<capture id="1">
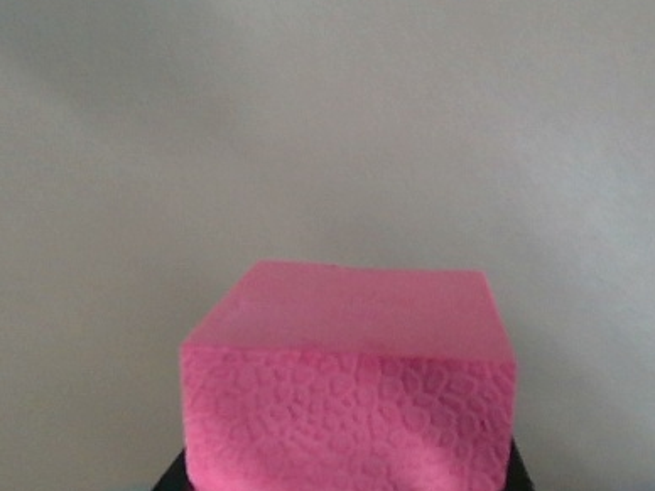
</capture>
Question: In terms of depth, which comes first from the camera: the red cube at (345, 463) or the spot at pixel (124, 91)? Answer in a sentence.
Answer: Of the red cube at (345, 463) and the spot at pixel (124, 91), the shallower in depth is the red cube at (345, 463).

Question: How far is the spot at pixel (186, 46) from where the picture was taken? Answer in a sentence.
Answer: The range from the camera to the spot at pixel (186, 46) is 34.4 cm.

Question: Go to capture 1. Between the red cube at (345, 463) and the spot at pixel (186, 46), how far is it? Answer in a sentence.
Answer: Measured in 3D, the distance from the spot at pixel (186, 46) to the red cube at (345, 463) is 27.8 cm.

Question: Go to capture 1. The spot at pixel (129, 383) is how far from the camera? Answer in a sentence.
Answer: The spot at pixel (129, 383) appears at a camera distance of 41.3 cm.

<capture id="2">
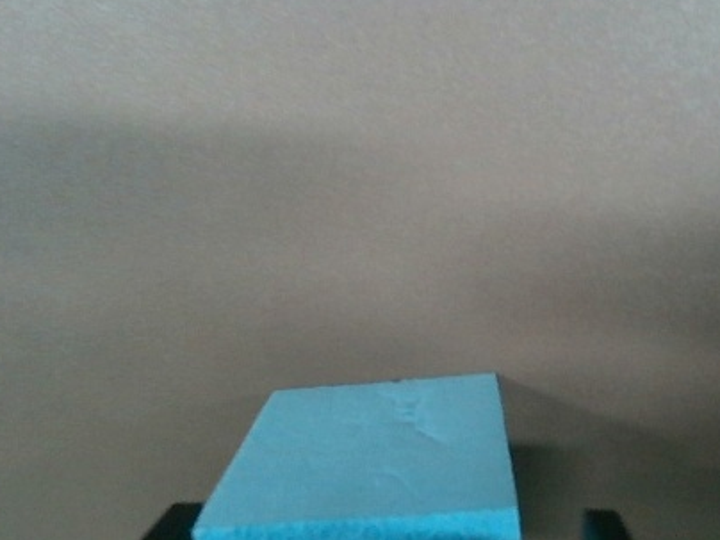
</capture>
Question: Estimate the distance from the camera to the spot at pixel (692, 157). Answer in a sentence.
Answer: In this image, the depth of the spot at pixel (692, 157) is roughly 15.3 cm.

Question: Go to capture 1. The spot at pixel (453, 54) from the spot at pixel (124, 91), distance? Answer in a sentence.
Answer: The segment joining the spot at pixel (453, 54) and the spot at pixel (124, 91) has a length of 17.5 cm.

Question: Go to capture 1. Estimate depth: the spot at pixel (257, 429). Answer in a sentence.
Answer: Along the camera's viewing axis, the spot at pixel (257, 429) is 11.8 cm out.

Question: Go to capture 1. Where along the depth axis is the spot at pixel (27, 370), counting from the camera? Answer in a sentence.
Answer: In camera coordinates, the spot at pixel (27, 370) has a depth of 41.2 cm.

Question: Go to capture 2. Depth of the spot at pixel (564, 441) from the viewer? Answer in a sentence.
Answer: The scene depth at the spot at pixel (564, 441) is 17.5 cm.

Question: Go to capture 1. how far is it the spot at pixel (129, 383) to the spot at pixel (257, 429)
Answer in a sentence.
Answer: The actual distance between the spot at pixel (129, 383) and the spot at pixel (257, 429) is close to 31.9 cm.

